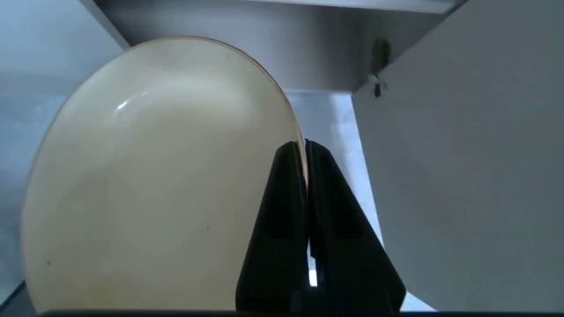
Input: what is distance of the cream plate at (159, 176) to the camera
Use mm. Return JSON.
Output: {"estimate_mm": 168}
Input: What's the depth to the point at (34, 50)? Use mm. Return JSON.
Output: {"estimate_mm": 350}
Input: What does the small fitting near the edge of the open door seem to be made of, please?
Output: It looks like metal.
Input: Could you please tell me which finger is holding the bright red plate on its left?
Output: The plate isn't bright red; it is cream, and it is held between the gripper's two fingers.
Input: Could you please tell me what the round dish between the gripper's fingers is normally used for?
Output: It is normally used for serving or holding food.
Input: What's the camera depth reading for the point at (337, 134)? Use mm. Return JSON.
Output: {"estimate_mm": 724}
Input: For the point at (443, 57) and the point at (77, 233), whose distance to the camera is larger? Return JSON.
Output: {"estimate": "point at (443, 57)"}
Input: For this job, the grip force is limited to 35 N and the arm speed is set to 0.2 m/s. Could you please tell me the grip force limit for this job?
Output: The grip force limit is 35 N.
